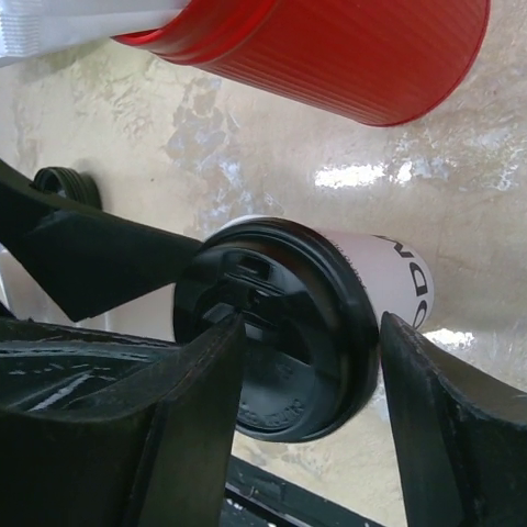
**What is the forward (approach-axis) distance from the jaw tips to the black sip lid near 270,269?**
11 mm

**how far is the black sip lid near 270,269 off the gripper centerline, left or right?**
14 mm to the left

